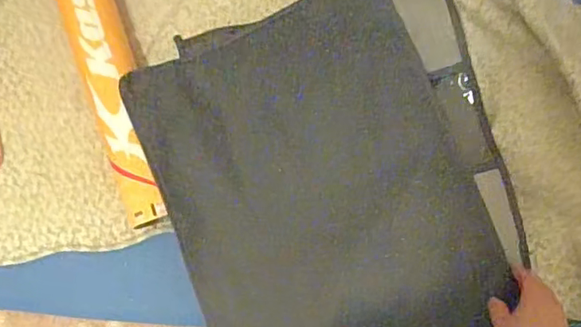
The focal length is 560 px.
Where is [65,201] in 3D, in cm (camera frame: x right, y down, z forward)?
(-29.2, 5.1, 76.0)

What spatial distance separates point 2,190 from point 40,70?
0.17 metres

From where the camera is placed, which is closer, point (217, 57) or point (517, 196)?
point (517, 196)

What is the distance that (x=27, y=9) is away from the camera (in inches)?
31.12

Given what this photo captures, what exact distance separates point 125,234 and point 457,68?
461mm

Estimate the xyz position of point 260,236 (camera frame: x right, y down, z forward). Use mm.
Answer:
(-36, 90, 682)

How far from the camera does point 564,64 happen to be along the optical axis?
0.59 metres

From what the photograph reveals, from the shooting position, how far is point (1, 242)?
76.1cm

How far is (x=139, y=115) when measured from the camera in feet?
2.29

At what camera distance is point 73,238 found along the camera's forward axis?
0.74m

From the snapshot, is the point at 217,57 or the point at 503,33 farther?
the point at 217,57

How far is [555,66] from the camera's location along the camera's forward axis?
599 mm

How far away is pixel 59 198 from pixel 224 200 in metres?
0.23

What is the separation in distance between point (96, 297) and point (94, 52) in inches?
11.99

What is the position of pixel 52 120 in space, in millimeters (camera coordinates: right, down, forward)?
(-310, -55, 772)

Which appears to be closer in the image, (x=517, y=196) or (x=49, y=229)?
(x=517, y=196)

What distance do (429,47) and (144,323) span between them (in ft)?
1.61

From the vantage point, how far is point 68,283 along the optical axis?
73.3cm

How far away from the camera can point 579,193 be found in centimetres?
59.4

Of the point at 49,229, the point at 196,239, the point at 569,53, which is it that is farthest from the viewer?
the point at 49,229

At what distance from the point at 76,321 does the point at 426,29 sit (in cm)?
57.5

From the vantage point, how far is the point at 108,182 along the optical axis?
0.75 metres

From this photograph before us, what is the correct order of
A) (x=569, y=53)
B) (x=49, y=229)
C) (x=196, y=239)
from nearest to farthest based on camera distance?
(x=569, y=53)
(x=196, y=239)
(x=49, y=229)
